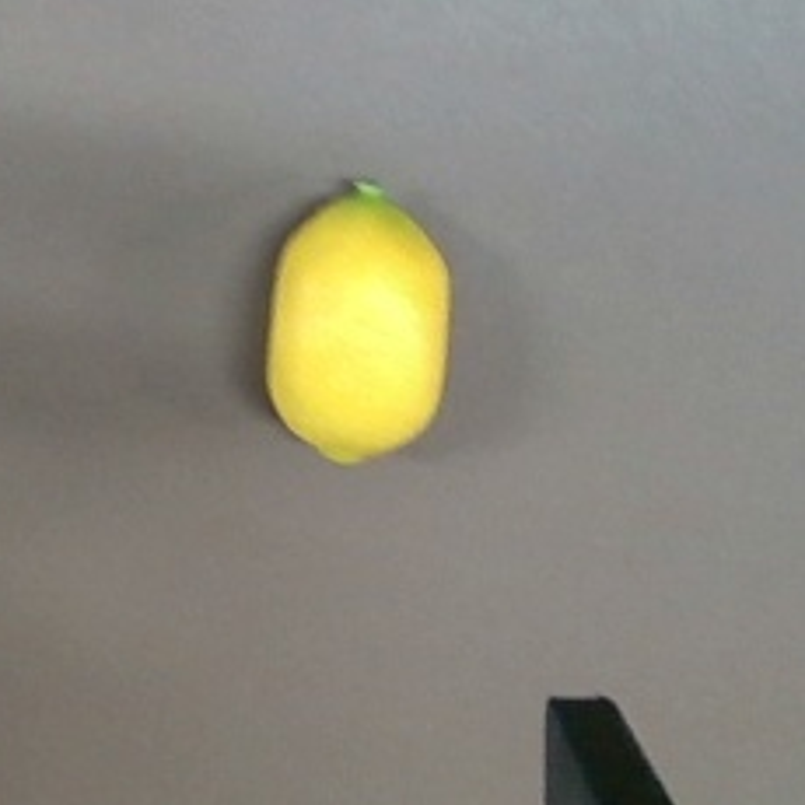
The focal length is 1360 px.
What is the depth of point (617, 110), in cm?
46.5
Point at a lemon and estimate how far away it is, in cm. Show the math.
Position in the image: (358, 299)
Endpoints: (351, 464), (366, 184)
Size in pixels = √((366 − 351)² + (464 − 184)²) = 280 px
Real size ≈ 9.2 cm
Distance = focal length × real size ÷ size in pixels = 1360 × 9.2 ÷ 280 = 44.7 cm
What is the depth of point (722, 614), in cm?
48.6
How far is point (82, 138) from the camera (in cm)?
48.3
